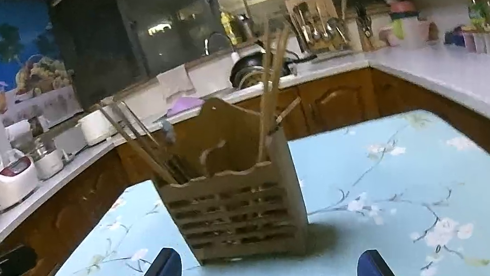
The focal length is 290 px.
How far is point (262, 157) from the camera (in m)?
0.276
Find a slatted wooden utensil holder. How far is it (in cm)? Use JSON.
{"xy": [228, 214], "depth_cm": 29.4}
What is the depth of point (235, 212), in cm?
29.1
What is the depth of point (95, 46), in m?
1.764
